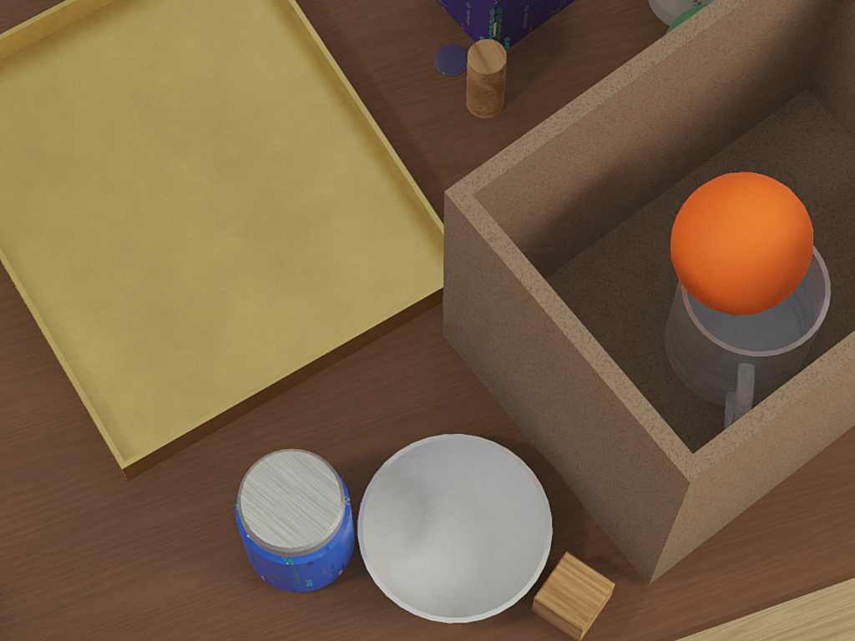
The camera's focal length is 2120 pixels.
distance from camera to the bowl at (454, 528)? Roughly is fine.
4 feet
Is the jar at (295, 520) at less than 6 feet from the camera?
Yes
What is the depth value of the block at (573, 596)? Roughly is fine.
4 feet
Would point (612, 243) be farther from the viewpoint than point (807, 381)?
Yes
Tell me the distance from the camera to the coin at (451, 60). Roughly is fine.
5 feet
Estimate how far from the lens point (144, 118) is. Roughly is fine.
4 feet
